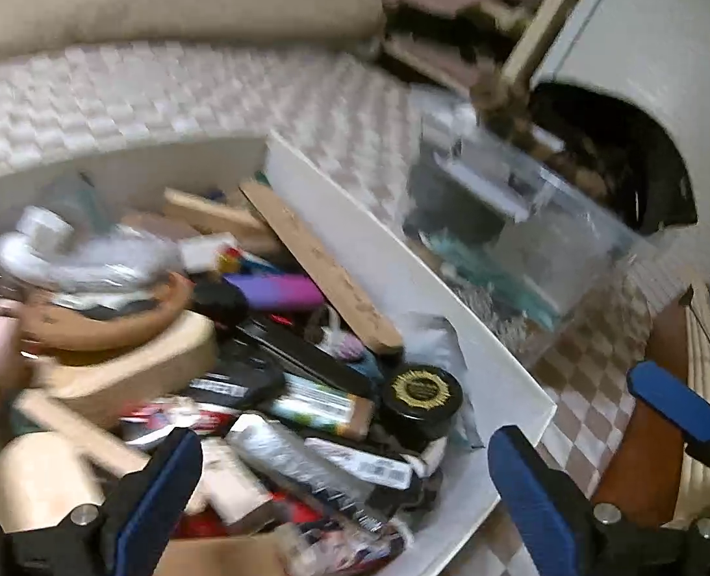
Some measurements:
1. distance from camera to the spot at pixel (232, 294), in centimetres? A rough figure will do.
Maybe 22 cm.
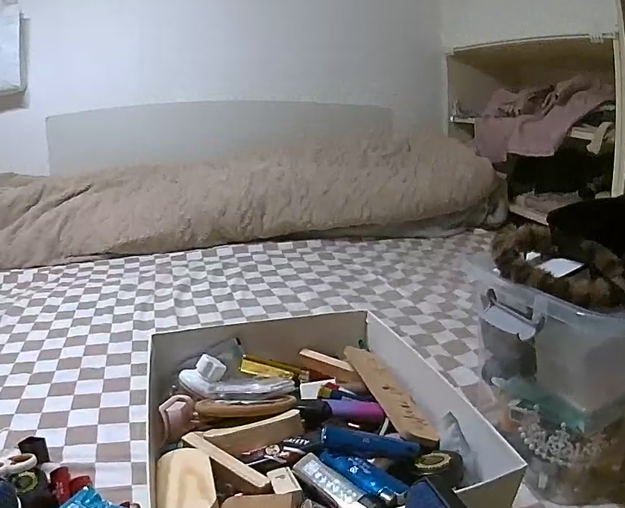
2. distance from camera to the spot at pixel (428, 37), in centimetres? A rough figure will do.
Maybe 155 cm.
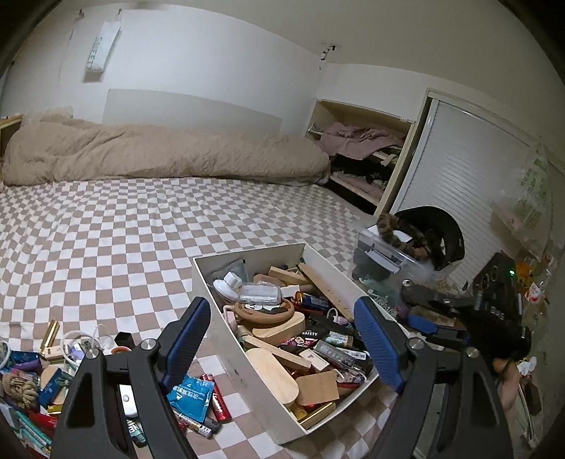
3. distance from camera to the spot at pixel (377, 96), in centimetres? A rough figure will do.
Maybe 98 cm.
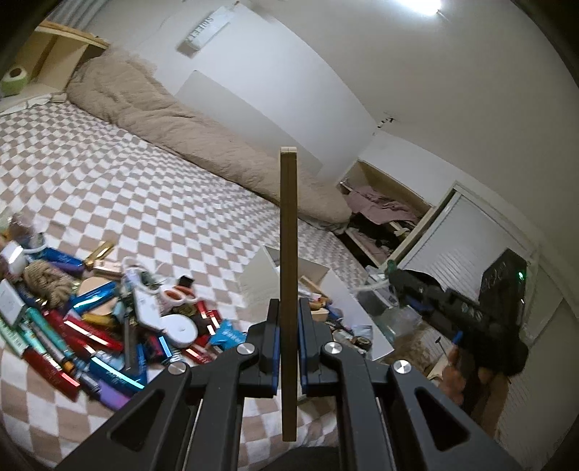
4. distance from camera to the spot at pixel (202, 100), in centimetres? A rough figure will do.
Maybe 99 cm.
